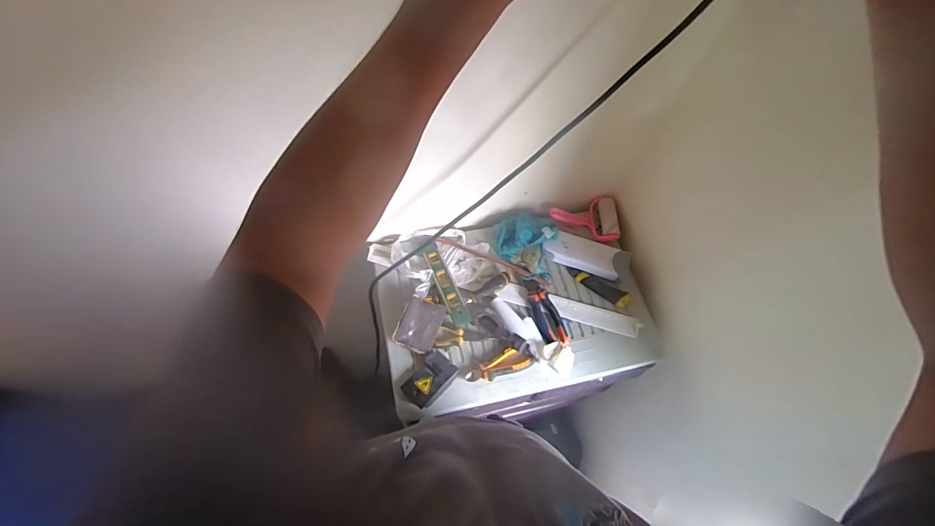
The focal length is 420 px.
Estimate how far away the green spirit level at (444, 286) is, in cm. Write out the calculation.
Endpoints: (426, 247), (466, 328)
Actual span ≈ 20.3 cm
Apparent span = √((466 - 426)² + (328 - 247)²) = 90 px
Depth = focal length · actual span / apparent span = 420 · 20.3 / 90 = 94.7 cm
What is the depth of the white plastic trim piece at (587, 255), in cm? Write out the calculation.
Endpoints: (545, 243), (627, 269)
Actual span ≈ 19.7 cm
Apparent span = √((627 - 545)² + (269 - 243)²) = 86 px
Depth = focal length · actual span / apparent span = 420 · 19.7 / 86 = 96.2 cm
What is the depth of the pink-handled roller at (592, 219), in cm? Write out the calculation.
Endpoints: (549, 215), (617, 215)
Actual span ≈ 16.6 cm
Apparent span = 617 - 549 = 68 px
Depth = focal length · actual span / apparent span = 420 · 16.6 / 68 = 102.5 cm
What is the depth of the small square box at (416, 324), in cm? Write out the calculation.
Endpoints: (433, 302), (410, 350)
Actual span ≈ 11.3 cm
Apparent span = √((433 - 410)² + (350 - 302)²) = 53 px
Depth = focal length · actual span / apparent span = 420 · 11.3 / 53 = 89.5 cm
